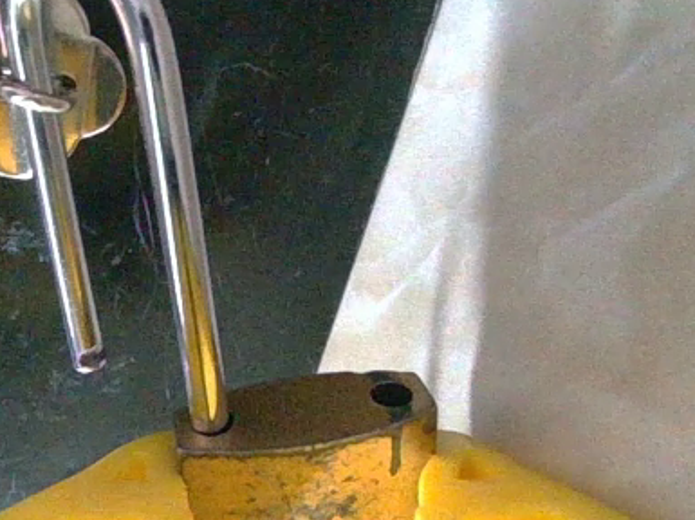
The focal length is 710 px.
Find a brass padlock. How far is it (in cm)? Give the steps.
Position in the image: (302, 493)
Opposite edges: (191, 509), (417, 479)
Apparent size = √((417 − 191)² + (509 − 479)²) = 228 px
True size ≈ 2.5 cm
Depth = focal length × true size / apparent size = 710 × 2.5 / 228 = 7.8 cm
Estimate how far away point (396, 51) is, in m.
0.100
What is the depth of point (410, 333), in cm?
10.9
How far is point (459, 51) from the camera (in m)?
0.099
